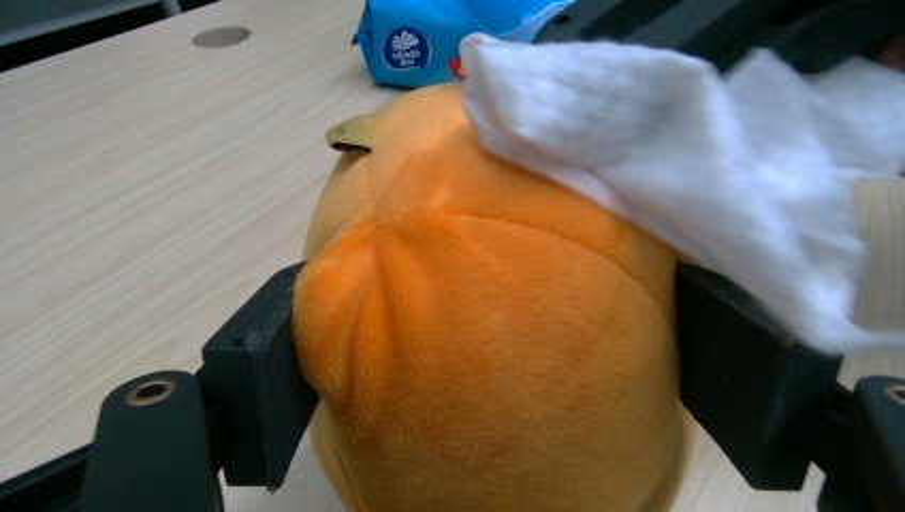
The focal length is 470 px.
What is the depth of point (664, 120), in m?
0.070
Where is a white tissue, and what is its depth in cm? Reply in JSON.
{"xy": [724, 158], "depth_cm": 6.7}
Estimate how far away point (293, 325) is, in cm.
7.6
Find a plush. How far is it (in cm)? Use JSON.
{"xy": [485, 312], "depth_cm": 6.7}
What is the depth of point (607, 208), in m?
0.070
